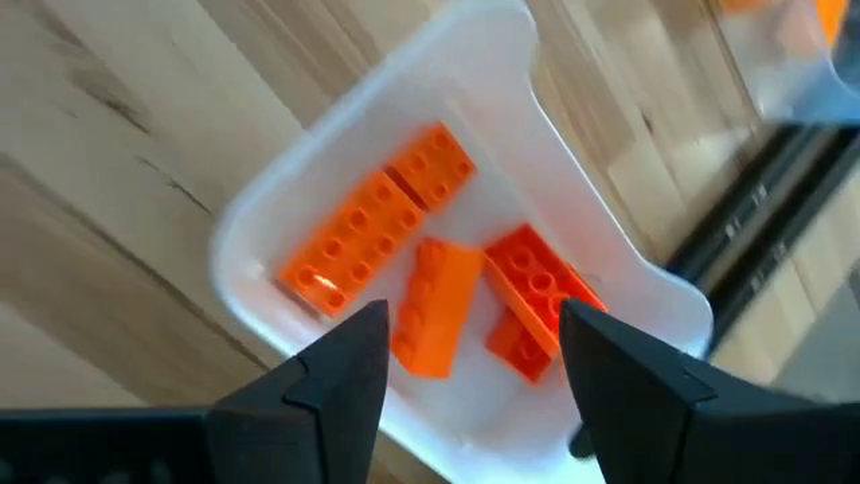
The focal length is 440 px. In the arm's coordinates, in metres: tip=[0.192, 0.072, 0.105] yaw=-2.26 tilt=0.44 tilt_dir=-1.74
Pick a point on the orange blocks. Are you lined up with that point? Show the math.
Orange blocks: at (356, 234)
Spot straight below the gripper: (382, 257)
Offset right in the image ≈ -0.011 m
Offset up in the image ≈ 0.010 m
Image right, in the arm's axes = (cos(yaw), sin(yaw)) = (cos(-2.26), sin(-2.26)) = (-0.636, -0.772)
Image up, in the arm's axes = (-sin(yaw), cos(yaw)) = (0.772, -0.636)
Move = offset right × image right + offset up × image up = -0.011 × (-0.636, -0.772) + 0.010 × (0.772, -0.636) = (0.015, 0.002) m
Goal = tip + move = (0.192, 0.072) + (0.015, 0.002) = (0.207, 0.074) m
Distance to move = √(0.015² + 0.002²) = 0.015 m
Lined up (within 0.02 m)? 0.015 < 0.02, so yes
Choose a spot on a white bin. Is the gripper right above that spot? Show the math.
White bin: at (551, 176)
Spot straight below the gripper: (382, 257)
Offset right in the image ≈ 0.101 m
Offset up in the image ≈ 0.036 m
Image right, in the arm's axes = (cos(yaw), sin(yaw)) = (cos(-2.26), sin(-2.26)) = (-0.636, -0.772)
Image up, in the arm's axes = (-sin(yaw), cos(yaw)) = (0.772, -0.636)
Move = offset right × image right + offset up × image up = 0.101 × (-0.636, -0.772) + 0.036 × (0.772, -0.636) = (-0.036, -0.101) m
Goal = tip + move = (0.192, 0.072) + (-0.036, -0.101) = (0.156, -0.029) m
Distance to move = √((-0.036)² + (-0.101)²) = 0.107 m
Lined up (within 0.02 m)? 0.107 ≥ 0.02, so no
